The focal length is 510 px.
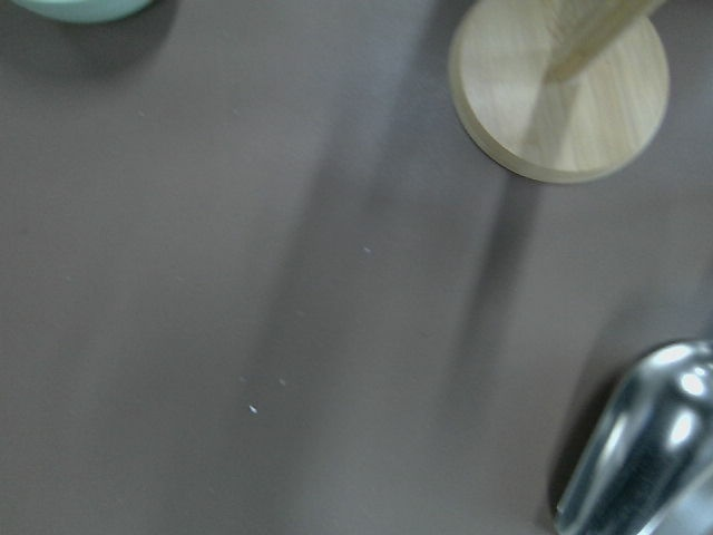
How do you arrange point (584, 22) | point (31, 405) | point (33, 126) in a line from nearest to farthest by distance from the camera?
1. point (584, 22)
2. point (31, 405)
3. point (33, 126)

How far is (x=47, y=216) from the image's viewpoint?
317 millimetres

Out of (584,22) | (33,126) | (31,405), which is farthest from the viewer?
(33,126)

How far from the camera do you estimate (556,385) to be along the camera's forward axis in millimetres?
323

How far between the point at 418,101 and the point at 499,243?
0.355ft

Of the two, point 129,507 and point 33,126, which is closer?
point 129,507

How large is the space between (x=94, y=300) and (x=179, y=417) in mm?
88

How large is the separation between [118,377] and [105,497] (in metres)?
0.07

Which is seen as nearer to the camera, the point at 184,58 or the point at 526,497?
the point at 526,497

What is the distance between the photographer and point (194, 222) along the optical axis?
0.32 metres

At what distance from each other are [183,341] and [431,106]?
0.22 metres

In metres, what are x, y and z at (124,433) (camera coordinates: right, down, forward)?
(-0.137, 0.098, 0.303)

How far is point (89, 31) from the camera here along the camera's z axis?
335mm

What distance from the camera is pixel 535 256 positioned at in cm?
33.4

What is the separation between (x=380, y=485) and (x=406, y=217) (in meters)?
0.17

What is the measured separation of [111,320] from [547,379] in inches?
10.64

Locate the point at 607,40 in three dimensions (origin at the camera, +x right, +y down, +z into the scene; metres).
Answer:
(0.132, -0.119, 0.273)

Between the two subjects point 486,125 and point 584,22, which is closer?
point 584,22

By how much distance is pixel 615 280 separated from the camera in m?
0.34

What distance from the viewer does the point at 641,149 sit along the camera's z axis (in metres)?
0.35

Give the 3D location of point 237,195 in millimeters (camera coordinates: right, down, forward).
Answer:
(-76, -45, 327)

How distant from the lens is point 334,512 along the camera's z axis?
11.97 inches

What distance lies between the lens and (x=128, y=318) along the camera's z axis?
0.31 m
